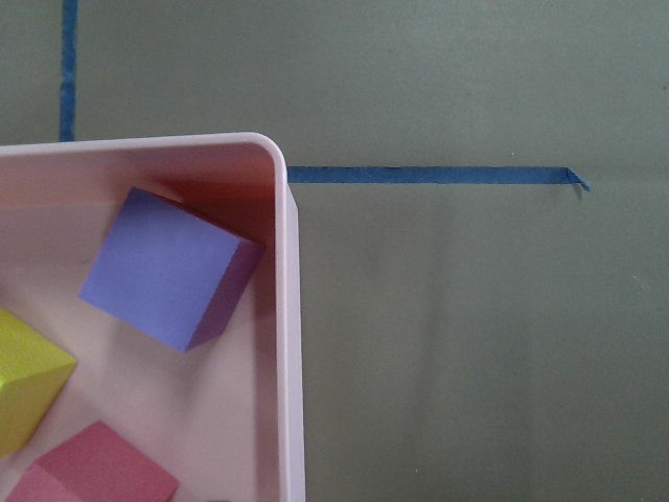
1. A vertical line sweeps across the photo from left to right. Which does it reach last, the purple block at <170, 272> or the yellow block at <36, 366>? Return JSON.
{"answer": "the purple block"}
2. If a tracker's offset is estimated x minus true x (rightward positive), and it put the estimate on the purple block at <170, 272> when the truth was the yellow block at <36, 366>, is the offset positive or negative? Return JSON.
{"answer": "positive"}
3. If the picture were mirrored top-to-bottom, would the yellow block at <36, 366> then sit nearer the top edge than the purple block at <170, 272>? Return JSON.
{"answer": "yes"}
